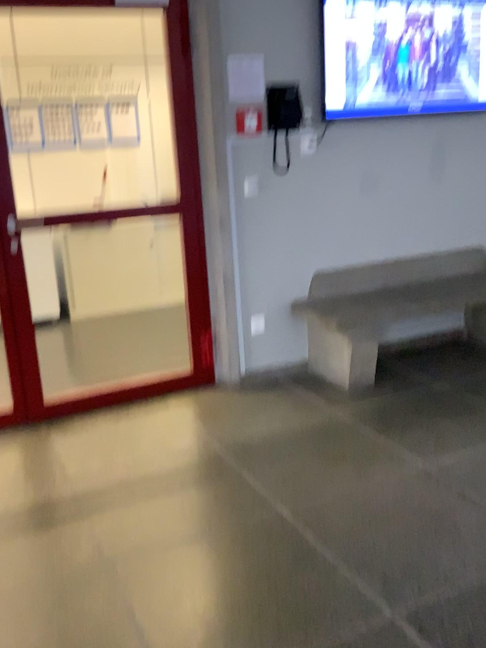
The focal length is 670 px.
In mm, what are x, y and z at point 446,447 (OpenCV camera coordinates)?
(896, 547, 2969)

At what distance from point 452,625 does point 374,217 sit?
8.73ft

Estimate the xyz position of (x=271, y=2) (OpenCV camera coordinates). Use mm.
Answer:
(154, -1719, 3516)

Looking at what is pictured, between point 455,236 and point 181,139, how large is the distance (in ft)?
6.40

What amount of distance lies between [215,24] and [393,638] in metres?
2.95

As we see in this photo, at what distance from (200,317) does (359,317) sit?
905mm

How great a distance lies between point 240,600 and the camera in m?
2.06

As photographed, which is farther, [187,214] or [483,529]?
[187,214]

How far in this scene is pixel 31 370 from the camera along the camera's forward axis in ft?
11.5

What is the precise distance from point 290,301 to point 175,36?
5.26 feet

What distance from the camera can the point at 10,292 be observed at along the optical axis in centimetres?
335

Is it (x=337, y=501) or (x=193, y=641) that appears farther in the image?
(x=337, y=501)

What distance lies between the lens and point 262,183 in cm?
374

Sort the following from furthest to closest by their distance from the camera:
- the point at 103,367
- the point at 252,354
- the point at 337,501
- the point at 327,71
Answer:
the point at 103,367
the point at 252,354
the point at 327,71
the point at 337,501

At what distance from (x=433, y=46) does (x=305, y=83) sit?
861 mm

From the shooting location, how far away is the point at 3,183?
10.7 feet

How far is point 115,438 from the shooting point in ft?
10.6

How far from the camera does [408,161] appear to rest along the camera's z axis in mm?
4120

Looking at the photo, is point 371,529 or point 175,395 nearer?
point 371,529

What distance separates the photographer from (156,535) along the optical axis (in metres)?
2.42

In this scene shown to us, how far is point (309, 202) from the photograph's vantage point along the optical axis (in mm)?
3883

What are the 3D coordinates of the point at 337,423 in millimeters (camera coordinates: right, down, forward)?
(460, 485, 3279)

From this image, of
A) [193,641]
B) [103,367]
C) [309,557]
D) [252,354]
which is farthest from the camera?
[103,367]
